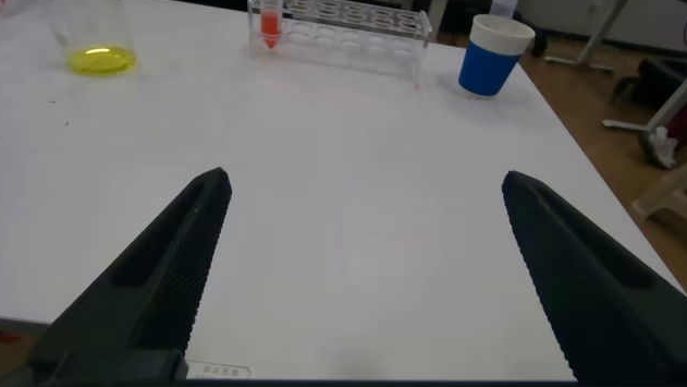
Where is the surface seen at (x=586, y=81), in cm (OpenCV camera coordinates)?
(177.0, -81.7, 257.6)

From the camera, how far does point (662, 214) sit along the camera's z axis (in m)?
1.546

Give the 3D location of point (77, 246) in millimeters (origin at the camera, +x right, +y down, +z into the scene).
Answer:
(-189, 38, 247)

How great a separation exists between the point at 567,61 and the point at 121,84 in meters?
3.182

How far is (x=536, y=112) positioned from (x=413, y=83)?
17.6 cm

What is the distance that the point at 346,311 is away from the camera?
0.244m

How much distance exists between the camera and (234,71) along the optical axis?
0.459m

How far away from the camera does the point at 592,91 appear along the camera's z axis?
2.462 meters

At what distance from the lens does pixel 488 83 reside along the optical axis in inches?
19.14

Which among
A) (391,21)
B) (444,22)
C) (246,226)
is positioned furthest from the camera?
(444,22)

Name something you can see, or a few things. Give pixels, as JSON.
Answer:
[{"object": "beaker", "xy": [98, 40]}]

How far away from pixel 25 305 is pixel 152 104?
238 millimetres

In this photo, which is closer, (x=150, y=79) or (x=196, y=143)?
(x=196, y=143)

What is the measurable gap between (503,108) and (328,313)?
397 mm

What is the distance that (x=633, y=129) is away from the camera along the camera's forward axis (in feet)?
6.806

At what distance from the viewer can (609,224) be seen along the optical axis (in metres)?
0.349

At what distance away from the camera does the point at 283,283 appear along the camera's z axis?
25.2 centimetres

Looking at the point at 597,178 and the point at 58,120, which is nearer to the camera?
the point at 58,120
